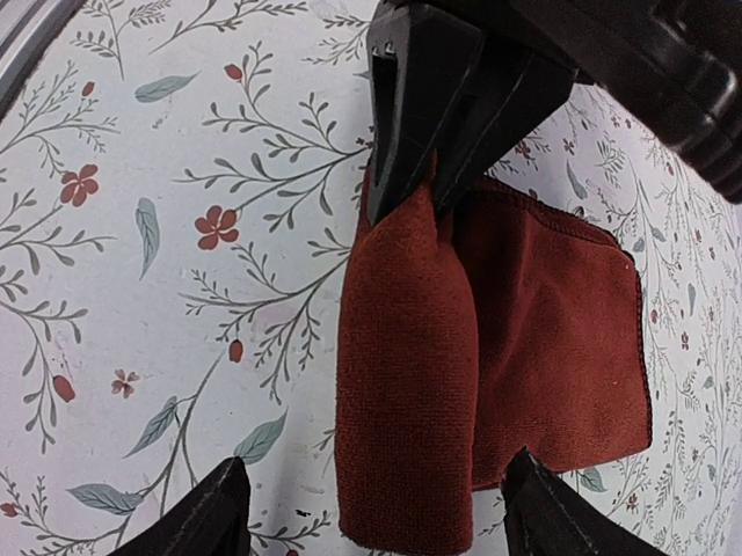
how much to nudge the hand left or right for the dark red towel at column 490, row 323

Estimate: 4.8 centimeters right.

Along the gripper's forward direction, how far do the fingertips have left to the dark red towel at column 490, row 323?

7.3 centimeters from the fingertips.

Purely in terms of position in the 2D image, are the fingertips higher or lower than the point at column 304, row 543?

In the 2D image, the fingertips appear higher than the point at column 304, row 543.

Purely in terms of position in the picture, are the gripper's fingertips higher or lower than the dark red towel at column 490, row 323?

In the picture, the gripper's fingertips appear lower than the dark red towel at column 490, row 323.

